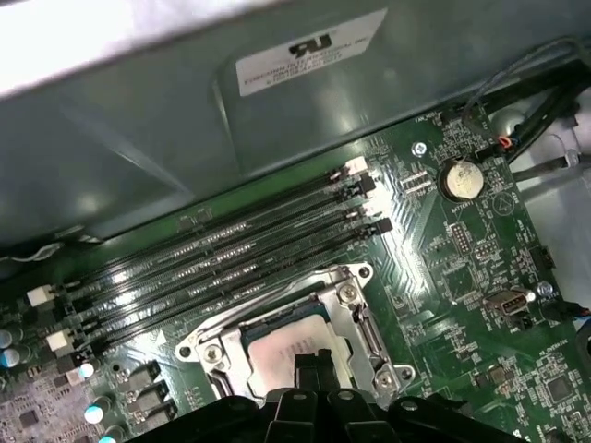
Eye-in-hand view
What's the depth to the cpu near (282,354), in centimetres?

17.0 centimeters

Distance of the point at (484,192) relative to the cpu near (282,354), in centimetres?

13.3 centimeters

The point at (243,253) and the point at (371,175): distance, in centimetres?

7.5 centimeters

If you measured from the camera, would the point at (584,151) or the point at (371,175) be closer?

the point at (371,175)

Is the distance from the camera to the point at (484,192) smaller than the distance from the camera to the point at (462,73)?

no

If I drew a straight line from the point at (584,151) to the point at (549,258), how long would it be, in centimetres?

7.7 centimeters

